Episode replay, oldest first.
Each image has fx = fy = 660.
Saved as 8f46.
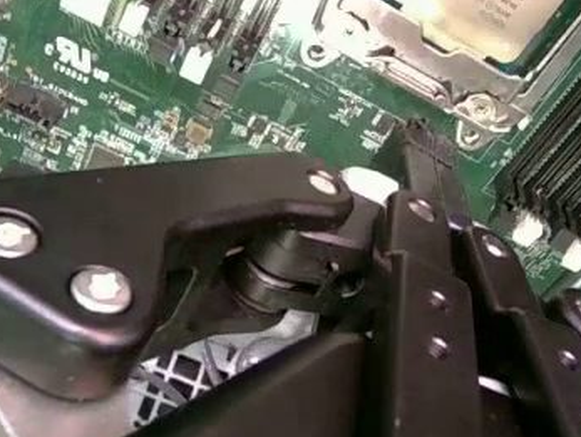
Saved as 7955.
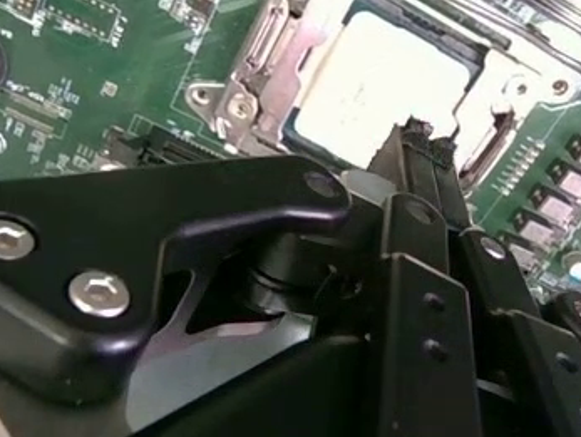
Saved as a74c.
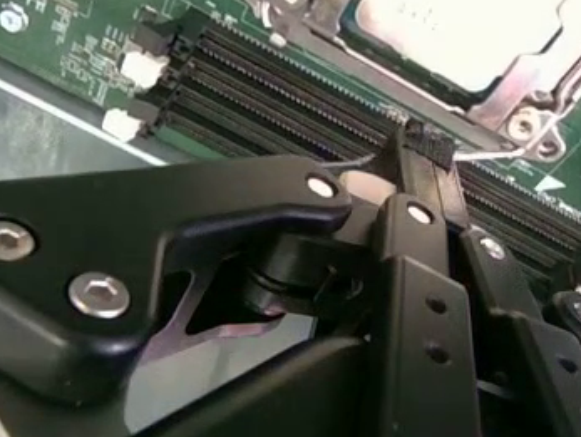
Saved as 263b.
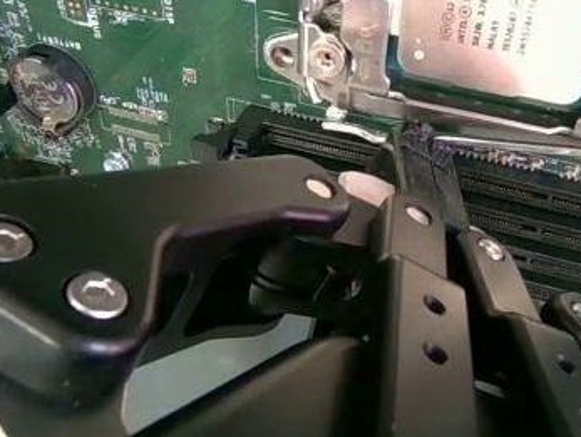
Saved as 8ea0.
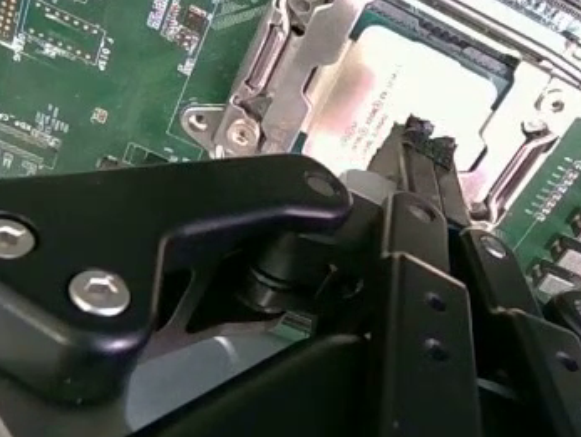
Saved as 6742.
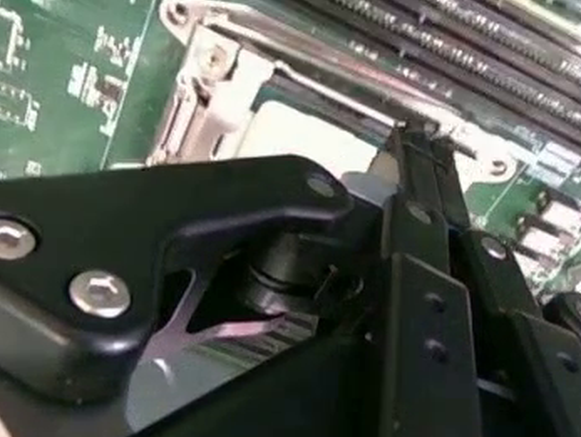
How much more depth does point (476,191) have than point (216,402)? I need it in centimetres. Approximately 11.3 centimetres
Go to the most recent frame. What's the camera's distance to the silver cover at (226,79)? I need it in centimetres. Approximately 17.2 centimetres
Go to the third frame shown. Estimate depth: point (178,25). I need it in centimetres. Approximately 17.0 centimetres
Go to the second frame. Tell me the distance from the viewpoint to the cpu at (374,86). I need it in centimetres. Approximately 19.0 centimetres
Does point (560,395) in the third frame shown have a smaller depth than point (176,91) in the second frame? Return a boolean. True
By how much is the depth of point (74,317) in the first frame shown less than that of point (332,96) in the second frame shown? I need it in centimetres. 12.4 centimetres
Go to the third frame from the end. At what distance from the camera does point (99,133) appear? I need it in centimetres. Approximately 19.4 centimetres
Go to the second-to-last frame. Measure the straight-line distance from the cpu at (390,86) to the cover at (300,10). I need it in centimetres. Approximately 2.9 centimetres
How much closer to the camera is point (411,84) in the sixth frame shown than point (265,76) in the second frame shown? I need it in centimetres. 2.9 centimetres
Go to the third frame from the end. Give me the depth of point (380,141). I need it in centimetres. Approximately 15.4 centimetres
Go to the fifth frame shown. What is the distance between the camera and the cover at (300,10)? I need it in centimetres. Approximately 16.4 centimetres
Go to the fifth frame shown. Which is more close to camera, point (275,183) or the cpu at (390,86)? Point (275,183)
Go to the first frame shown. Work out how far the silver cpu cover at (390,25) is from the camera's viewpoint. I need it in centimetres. Approximately 18.4 centimetres
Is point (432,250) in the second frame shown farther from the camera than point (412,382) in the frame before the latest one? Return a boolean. True
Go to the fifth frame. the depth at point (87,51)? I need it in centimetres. Approximately 18.0 centimetres
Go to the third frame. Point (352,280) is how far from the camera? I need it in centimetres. Approximately 11.2 centimetres
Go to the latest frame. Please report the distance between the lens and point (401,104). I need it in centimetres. Approximately 17.1 centimetres
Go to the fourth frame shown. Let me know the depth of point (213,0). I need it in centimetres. Approximately 15.2 centimetres
